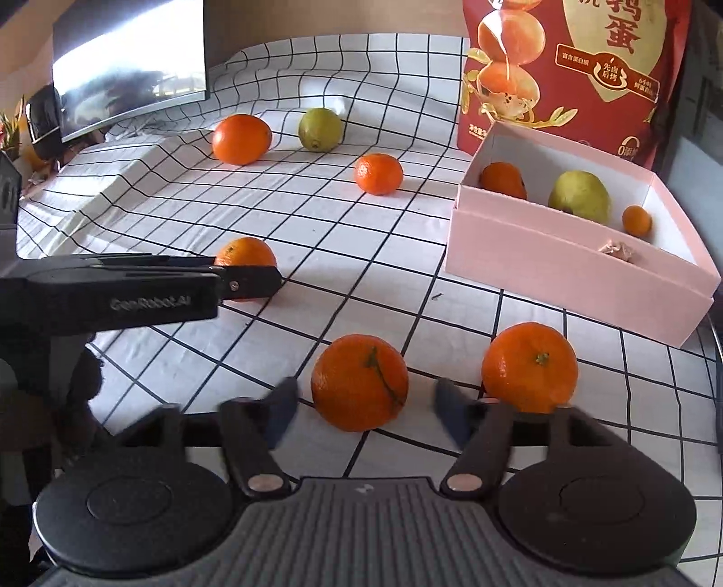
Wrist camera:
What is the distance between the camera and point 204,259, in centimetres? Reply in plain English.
Looking through the camera, point 204,259 is about 20.0 centimetres away.
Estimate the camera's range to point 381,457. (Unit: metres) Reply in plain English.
From where the picture was taken, point 381,457 is about 0.143 metres away.
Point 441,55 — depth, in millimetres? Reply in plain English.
The estimated depth of point 441,55 from the camera is 366 millimetres.
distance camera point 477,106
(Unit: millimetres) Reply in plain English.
Point 477,106 has a depth from the camera of 345 millimetres.
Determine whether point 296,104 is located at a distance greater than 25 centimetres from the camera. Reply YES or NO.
YES
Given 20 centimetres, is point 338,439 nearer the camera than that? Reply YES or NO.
YES
